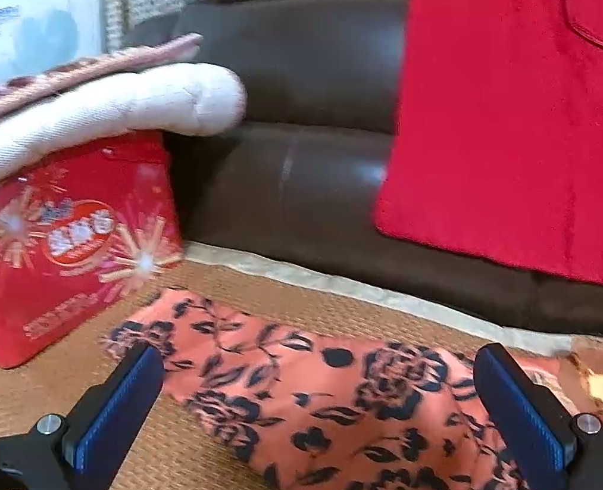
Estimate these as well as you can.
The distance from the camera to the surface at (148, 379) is 93mm.
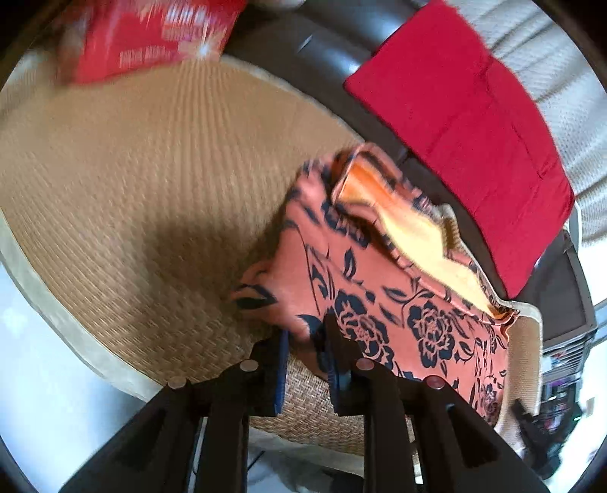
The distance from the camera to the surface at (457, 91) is 300mm.
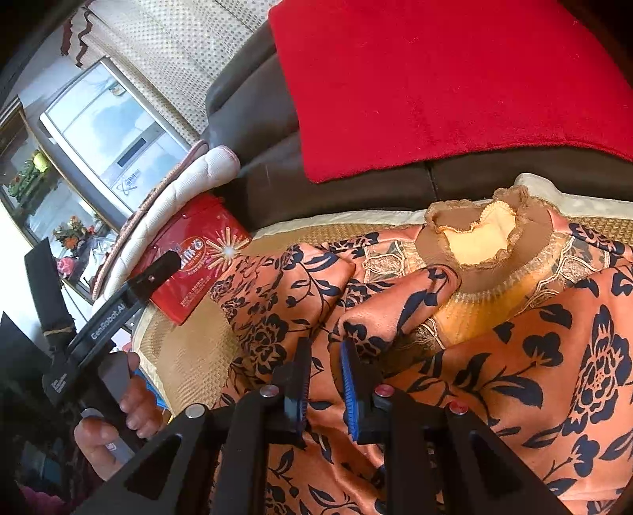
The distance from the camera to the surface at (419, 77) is 233mm.
